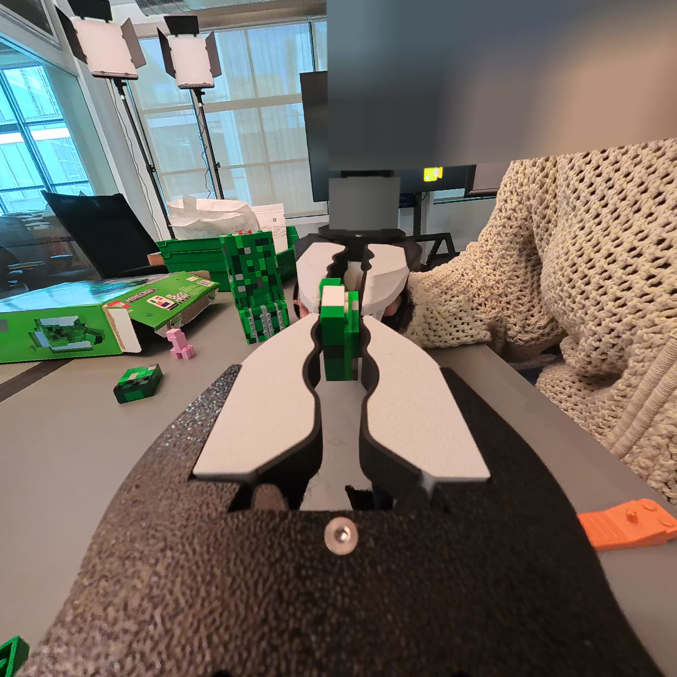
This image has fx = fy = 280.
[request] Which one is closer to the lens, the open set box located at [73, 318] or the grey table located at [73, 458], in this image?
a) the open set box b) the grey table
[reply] b
